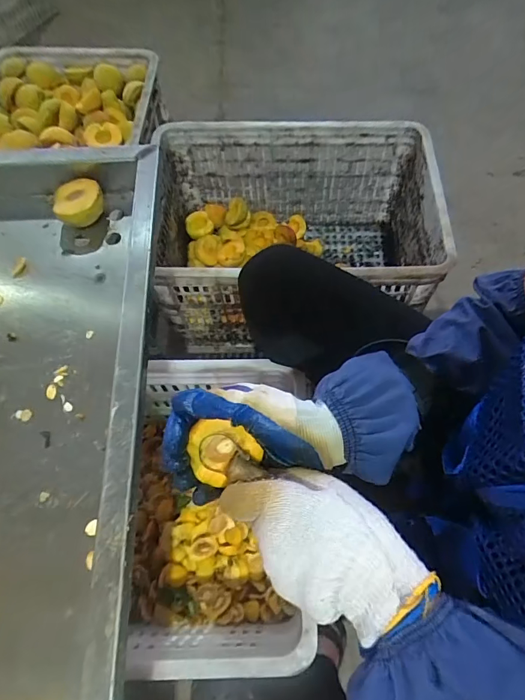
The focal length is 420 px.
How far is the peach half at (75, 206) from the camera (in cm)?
52.7
